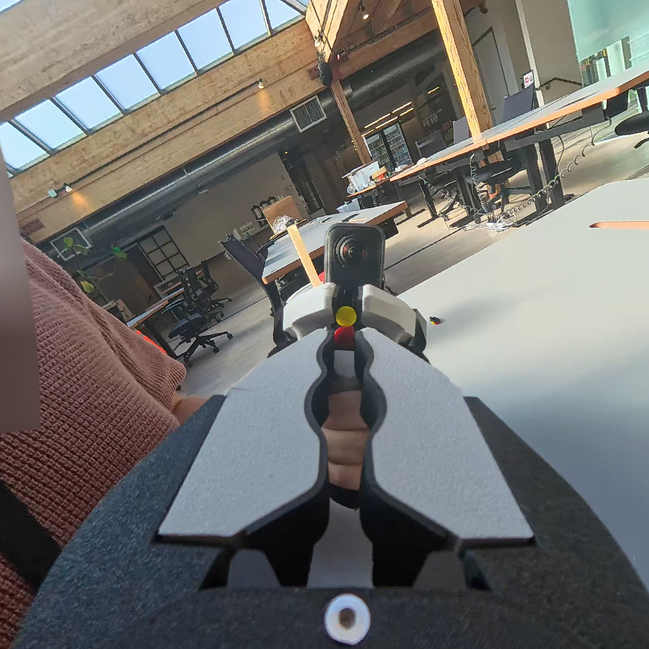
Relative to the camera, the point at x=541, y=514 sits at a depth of 0.06 meters.
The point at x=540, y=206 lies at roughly 3.14 meters from the camera.
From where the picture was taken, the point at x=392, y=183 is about 4.88 meters away.
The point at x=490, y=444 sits 0.08 meters from the camera.
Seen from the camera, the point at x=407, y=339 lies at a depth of 0.18 meters.
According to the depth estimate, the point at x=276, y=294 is 2.40 meters from the camera.
